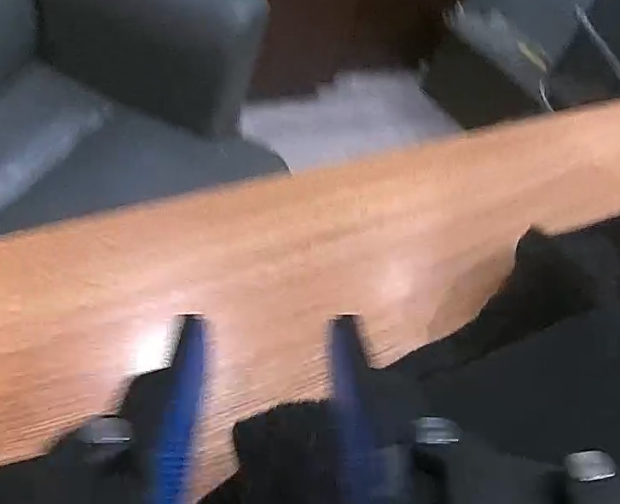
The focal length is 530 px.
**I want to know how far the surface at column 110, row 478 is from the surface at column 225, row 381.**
Close to 15.7 cm.

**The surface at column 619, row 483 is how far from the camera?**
That's 6.7 cm.

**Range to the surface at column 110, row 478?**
About 7.3 cm.

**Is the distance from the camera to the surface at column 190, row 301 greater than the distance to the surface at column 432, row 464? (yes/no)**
yes

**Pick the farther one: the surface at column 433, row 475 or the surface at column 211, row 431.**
The surface at column 211, row 431, it's more distant.

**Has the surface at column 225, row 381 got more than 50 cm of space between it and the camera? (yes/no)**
no

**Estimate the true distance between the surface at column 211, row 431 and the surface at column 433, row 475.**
~15.5 cm

